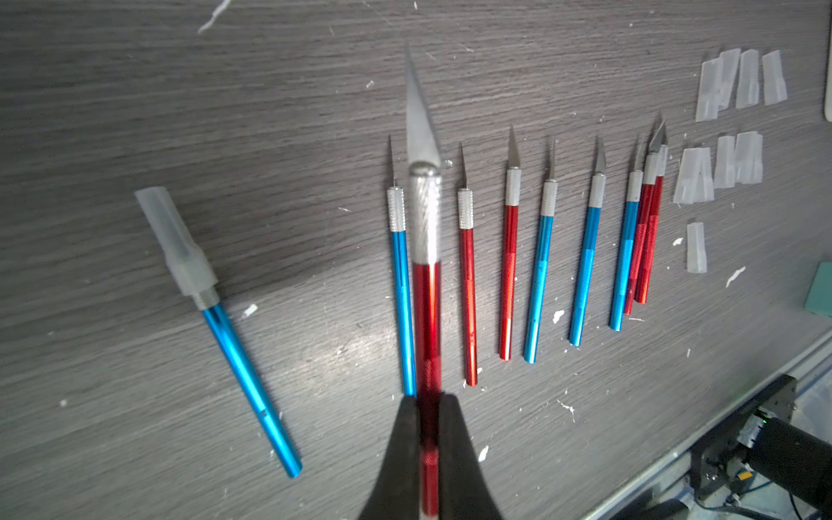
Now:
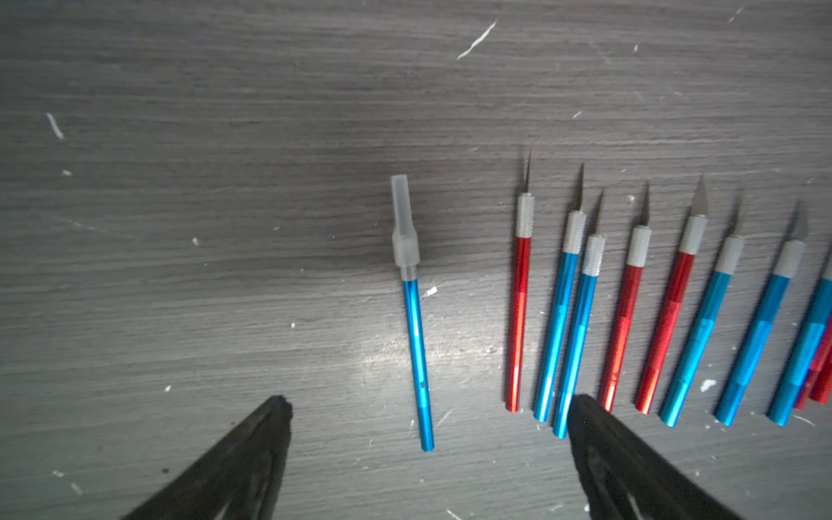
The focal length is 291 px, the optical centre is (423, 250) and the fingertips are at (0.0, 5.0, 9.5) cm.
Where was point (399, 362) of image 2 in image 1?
[234, 397]
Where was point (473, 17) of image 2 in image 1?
out of view
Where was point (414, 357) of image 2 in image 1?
[245, 388]
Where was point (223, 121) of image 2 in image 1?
out of view
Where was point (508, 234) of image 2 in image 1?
[325, 226]
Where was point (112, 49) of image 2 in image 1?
out of view
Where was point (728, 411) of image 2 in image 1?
[576, 332]
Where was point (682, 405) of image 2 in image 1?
[538, 341]
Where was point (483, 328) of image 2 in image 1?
[326, 331]
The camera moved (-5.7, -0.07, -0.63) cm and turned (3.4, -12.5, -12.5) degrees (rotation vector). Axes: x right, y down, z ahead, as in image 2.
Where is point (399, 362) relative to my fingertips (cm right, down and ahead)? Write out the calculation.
In image 1: (234, 397)
Lens distortion: small
With the camera's turn undone = (234, 397) rotated by (-3.4, 12.5, 12.5) degrees = (285, 366)
Shift in x = 285 − 399 = -114 px
Pixels from centre = 285 − 423 = -138 px
Depth = (focal length × move right − pixels from centre × move ahead) ÷ shift = (291 × (-5.7) − (-138) × (-0.63)) ÷ (-114) = (-1658.7 − 86.94) ÷ (-114) = -1745.64 ÷ (-114) = 15.3 cm
Right of the camera ≈ -1.3 cm
Down from the camera ≈ 5.6 cm
From the fingertips = (right, down, depth) − fingertips = (-1.3, 5.6, 15.3) − (0.0, 5.0, 9.5) = (-1.3, 0.6, 5.8) cm
Would the fingertips close on that exact spot? no
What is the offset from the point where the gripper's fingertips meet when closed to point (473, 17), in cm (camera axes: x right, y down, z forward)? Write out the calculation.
In image 1: out of view, so can't triangulate
Depth by eye ≈ 13.2 cm
Right of the camera ≈ 2.3 cm
Down from the camera ≈ -9.9 cm
From the fingertips = (right, down, depth) − fingertips = (2.3, -9.9, 13.2) − (0.0, 5.0, 9.5) = (2.3, -14.9, 3.7) cm
Would the fingertips close on that exact spot? no
